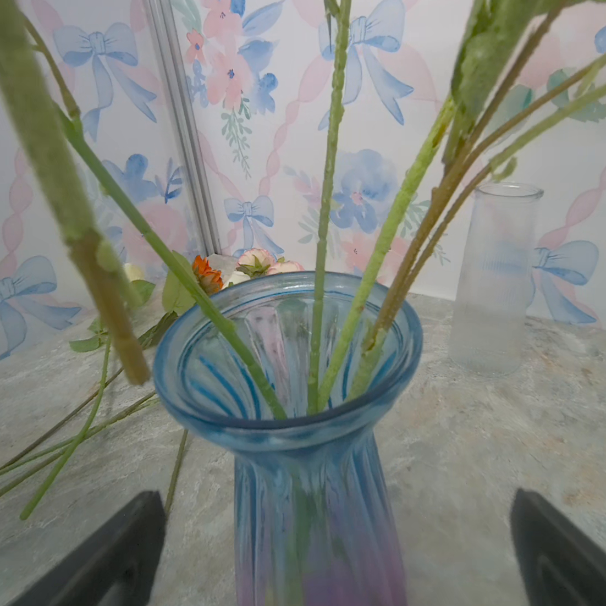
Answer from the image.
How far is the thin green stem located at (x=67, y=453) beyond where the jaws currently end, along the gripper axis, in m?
0.216 m
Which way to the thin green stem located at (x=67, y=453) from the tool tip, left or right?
left
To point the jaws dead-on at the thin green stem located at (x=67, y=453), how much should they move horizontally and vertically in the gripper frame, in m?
left: 0.275 m and down: 0.216 m
